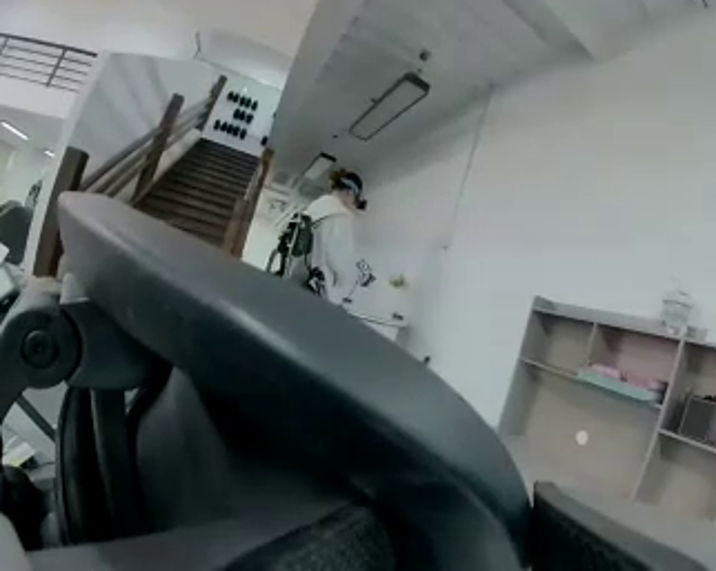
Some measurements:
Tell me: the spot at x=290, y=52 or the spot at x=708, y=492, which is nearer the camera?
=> The spot at x=708, y=492 is the nearer one.
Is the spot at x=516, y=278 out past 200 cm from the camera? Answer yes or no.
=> No
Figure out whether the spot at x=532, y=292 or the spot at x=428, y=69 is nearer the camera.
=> Closer: the spot at x=532, y=292
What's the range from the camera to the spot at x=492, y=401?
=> It's roughly 144 cm from the lens.
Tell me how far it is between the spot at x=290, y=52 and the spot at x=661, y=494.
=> Roughly 815 cm.
